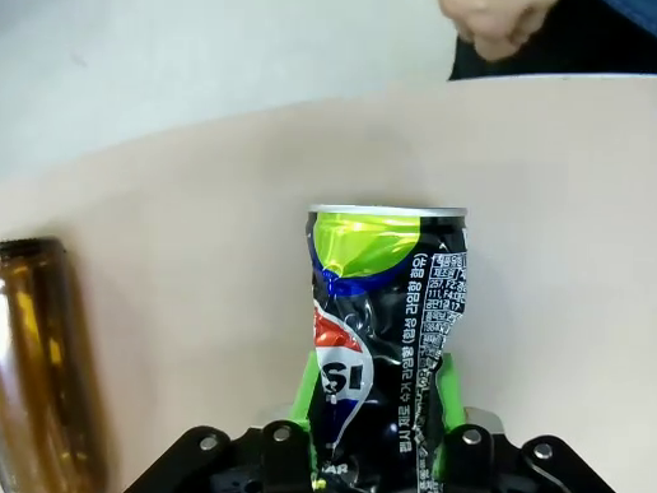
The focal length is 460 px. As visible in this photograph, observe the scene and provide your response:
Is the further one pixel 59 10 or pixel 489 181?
pixel 59 10

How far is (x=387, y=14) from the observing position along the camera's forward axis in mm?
940

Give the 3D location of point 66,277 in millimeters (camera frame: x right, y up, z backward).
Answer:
(-111, -12, -174)

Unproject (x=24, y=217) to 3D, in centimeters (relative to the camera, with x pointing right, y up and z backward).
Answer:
(-14.2, 1.5, -18.4)

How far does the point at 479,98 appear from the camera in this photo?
0.165 metres

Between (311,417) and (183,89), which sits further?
(183,89)

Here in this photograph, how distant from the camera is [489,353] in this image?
0.170 metres

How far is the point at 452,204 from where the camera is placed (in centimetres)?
16.9

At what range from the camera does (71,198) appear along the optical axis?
0.596ft

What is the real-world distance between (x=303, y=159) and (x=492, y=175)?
72 millimetres

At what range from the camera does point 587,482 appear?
3.23 inches

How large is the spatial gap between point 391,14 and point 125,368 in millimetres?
974

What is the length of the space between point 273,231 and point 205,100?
0.905 metres

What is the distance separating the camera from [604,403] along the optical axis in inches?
6.58

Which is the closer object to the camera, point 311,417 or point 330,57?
point 311,417

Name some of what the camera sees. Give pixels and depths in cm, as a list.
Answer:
- dented black can [382,366]: 12.1 cm
- brown bottle [26,366]: 14.5 cm

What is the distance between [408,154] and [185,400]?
13.5 cm

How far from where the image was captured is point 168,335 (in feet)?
0.593
